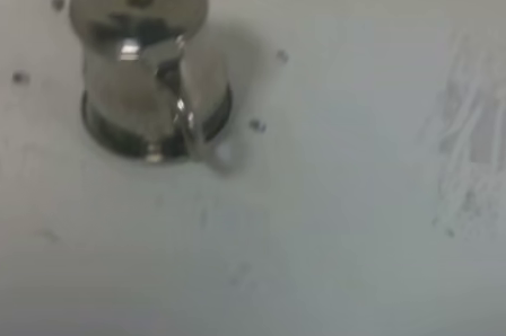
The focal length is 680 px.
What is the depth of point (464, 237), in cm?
40.5
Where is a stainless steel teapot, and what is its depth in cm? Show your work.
Pixel: (157, 98)
Endpoints: (84, 60), (212, 45)
Size in the image = sqrt((212 - 84)^2 + (60 - 45)^2) = 129 px
Physical size ≈ 6.8 cm
Depth = focal length * physical size / size in the image = 680 * 6.8 / 129 = 35.8 cm
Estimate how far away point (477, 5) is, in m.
0.50
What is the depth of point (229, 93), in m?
0.44
